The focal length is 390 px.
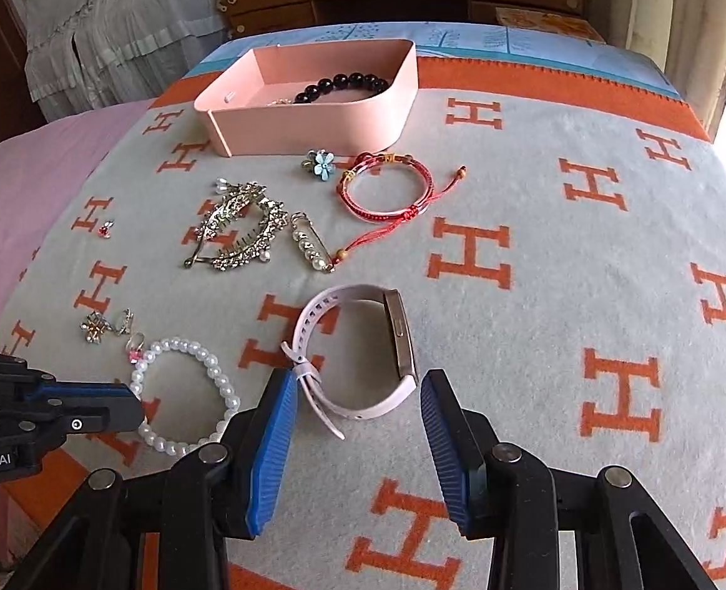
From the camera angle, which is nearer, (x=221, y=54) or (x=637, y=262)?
(x=637, y=262)

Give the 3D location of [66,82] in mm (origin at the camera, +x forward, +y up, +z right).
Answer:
(1308, 1105, -1546)

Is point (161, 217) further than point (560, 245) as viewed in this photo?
Yes

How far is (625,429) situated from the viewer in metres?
0.144

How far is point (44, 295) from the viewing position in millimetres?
260

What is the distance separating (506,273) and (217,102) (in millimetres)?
296

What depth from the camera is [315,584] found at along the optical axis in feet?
0.432

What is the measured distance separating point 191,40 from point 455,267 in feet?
4.742

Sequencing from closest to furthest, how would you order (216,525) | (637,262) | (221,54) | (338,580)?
1. (216,525)
2. (338,580)
3. (637,262)
4. (221,54)

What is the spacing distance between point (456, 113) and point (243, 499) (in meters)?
0.312

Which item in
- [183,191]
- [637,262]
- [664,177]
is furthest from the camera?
[183,191]

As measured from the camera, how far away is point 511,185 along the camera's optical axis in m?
0.235

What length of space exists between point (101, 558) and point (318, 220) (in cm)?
22.2

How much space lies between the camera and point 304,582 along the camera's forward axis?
0.132 m

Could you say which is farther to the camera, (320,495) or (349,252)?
(349,252)

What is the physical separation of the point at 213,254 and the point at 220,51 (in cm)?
46.4

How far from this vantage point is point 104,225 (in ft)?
0.942

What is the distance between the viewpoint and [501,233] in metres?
0.215

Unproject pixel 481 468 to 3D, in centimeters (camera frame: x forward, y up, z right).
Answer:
(7.5, -3.8, 2.6)

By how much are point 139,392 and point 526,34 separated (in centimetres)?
56.6

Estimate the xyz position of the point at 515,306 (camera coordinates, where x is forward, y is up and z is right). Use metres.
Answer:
(0.189, -0.006, 0.080)

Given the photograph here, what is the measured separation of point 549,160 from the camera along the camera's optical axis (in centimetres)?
24.4

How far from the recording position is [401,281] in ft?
0.684
